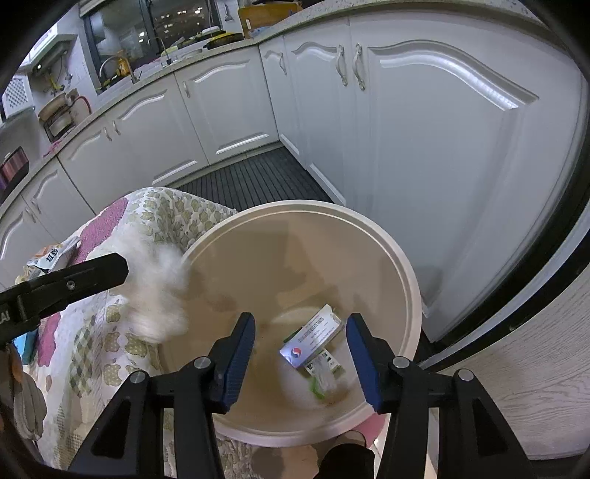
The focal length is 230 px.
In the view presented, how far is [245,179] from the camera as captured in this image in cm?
116.2

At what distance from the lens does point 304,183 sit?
102.7 centimetres

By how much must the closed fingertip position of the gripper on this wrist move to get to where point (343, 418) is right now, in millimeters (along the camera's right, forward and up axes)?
(33, 5, -77)

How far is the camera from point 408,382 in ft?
0.207

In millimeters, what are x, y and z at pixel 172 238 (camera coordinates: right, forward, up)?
(-154, 253, 29)

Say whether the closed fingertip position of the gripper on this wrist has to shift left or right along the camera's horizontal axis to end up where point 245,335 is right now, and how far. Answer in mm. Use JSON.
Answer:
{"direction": "left", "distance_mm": 25}

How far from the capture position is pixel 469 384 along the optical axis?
2.16 inches

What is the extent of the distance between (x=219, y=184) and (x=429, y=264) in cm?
113.5

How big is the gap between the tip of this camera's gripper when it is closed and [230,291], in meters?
0.217

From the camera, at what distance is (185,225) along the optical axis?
29.7cm

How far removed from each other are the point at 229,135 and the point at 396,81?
115.3cm

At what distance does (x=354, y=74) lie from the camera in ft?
1.124

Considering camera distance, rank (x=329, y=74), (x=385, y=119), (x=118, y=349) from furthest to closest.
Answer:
(x=329, y=74)
(x=385, y=119)
(x=118, y=349)

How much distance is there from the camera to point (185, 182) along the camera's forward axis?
1.277 meters

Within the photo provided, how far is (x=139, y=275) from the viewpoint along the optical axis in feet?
0.555

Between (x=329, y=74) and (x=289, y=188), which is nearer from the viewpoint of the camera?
(x=329, y=74)

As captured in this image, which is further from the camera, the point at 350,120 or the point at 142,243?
the point at 350,120

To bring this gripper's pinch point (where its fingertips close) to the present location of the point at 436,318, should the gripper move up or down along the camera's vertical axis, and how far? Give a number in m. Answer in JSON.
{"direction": "down", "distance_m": 0.093}

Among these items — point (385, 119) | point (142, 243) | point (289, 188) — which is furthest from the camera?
point (289, 188)

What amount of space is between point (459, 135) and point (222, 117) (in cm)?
124.7

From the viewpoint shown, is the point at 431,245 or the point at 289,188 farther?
the point at 289,188

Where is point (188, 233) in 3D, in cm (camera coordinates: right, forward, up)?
(-15.5, 29.8, 4.1)

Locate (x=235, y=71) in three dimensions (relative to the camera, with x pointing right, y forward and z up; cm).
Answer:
(-32.8, 86.7, 102.2)

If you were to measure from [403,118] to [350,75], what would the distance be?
0.615ft

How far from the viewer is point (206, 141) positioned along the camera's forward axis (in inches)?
44.79

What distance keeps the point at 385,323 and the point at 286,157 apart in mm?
1201

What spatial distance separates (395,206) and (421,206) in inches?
3.66
